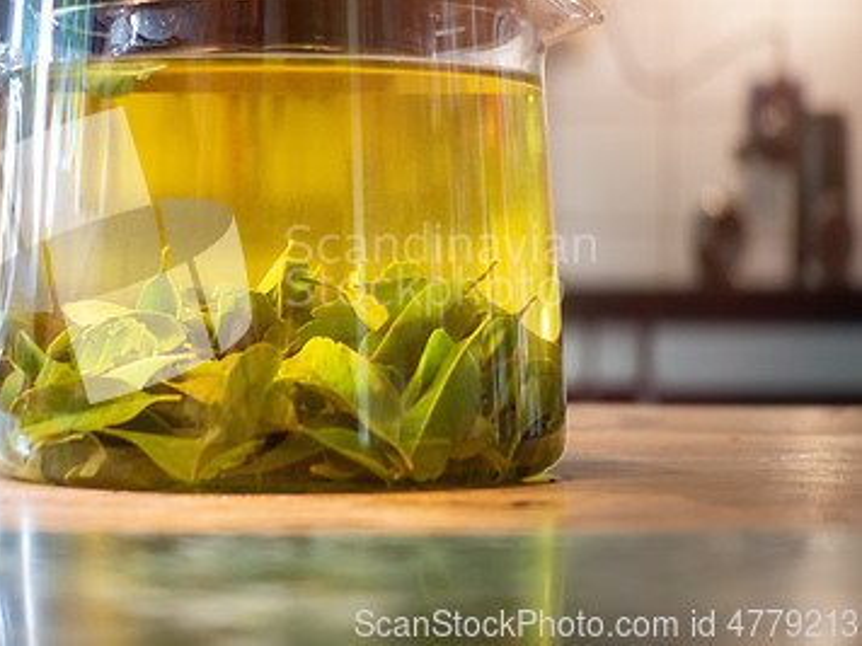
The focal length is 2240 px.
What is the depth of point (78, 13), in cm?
49.6
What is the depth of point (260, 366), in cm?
45.7
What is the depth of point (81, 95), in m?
0.496
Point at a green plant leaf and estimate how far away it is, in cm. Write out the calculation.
Location: (81, 412)
Endpoints: (23, 419), (177, 400)
Apparent size = √((177 − 23)² + (419 − 400)²) = 155 px
Real size ≈ 3.3 cm
Depth = focal length × real size ÷ apparent size = 2240 × 3.3 ÷ 155 = 47.7 cm
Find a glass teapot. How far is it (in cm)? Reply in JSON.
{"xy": [243, 206], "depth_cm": 47.6}
